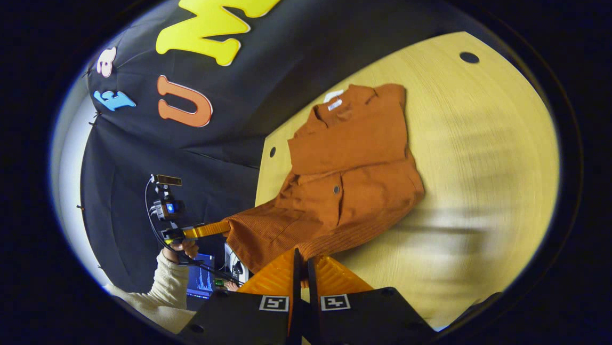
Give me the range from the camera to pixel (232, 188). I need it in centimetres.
105.4 centimetres
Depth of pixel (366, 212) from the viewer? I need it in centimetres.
32.4 centimetres
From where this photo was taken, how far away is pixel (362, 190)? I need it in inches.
13.9 inches
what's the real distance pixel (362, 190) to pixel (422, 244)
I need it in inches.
7.2 inches
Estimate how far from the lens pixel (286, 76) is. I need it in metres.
0.429 metres
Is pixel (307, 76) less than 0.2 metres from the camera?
no
